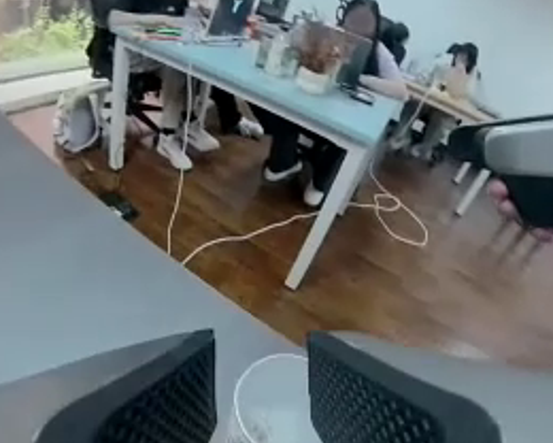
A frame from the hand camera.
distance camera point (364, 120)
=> The depth is 1047 mm.
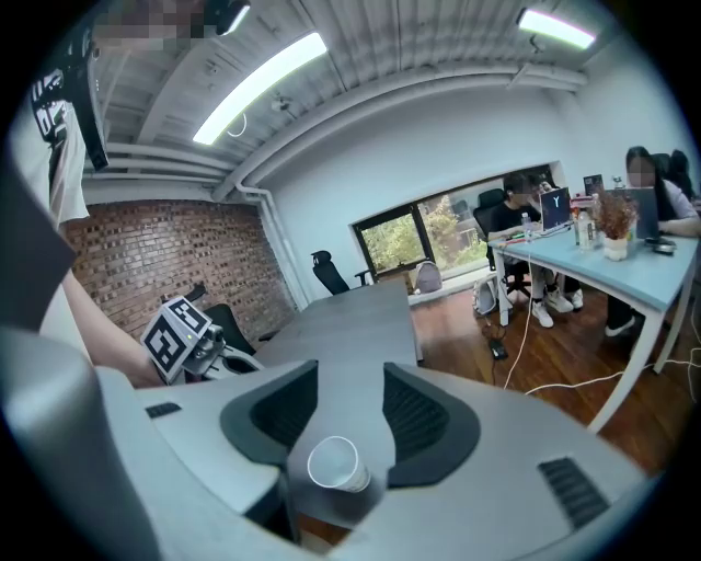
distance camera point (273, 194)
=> The depth is 2250 mm.
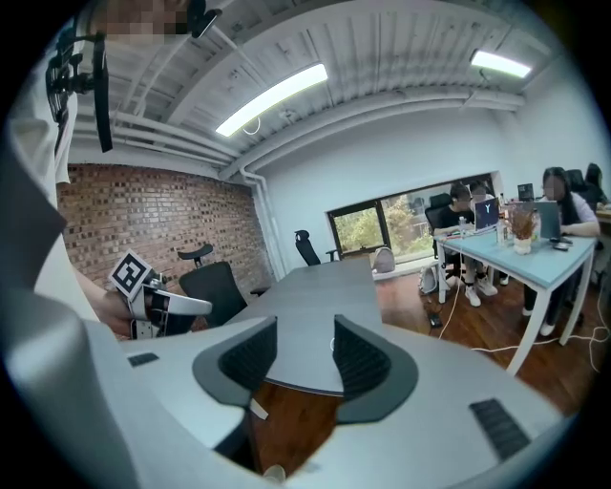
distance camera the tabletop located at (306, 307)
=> The depth is 717 mm.
